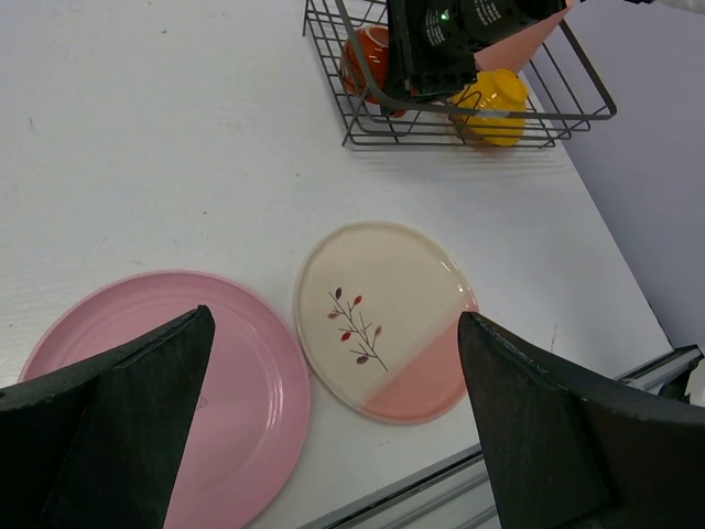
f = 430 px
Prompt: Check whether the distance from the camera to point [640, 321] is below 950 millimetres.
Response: yep

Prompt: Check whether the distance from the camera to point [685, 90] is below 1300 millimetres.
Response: yep

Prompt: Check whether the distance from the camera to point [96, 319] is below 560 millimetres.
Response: yep

